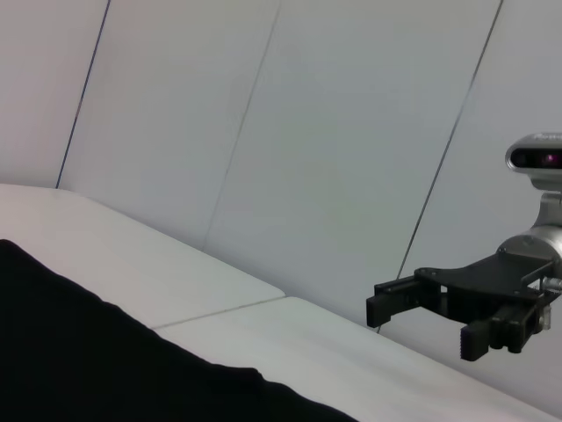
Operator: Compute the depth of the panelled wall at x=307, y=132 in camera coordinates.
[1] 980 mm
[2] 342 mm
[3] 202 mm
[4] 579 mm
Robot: 1
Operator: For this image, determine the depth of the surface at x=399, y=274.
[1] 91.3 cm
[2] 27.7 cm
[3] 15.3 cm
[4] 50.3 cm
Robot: 1
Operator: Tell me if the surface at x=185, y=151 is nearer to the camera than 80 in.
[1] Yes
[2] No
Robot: 1
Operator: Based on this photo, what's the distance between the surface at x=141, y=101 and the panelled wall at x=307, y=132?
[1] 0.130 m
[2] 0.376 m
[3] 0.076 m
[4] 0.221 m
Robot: 2
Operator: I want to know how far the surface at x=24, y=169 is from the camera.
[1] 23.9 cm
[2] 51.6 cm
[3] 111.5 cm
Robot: 3
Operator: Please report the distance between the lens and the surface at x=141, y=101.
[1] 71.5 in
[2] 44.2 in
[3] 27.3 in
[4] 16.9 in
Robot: 2
